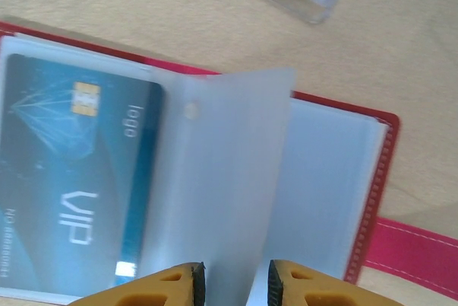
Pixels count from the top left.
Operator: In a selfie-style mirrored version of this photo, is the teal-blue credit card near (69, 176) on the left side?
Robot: No.
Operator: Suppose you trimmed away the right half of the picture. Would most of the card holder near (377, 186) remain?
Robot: No.
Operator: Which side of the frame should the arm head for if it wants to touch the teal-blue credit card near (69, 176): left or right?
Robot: Left.
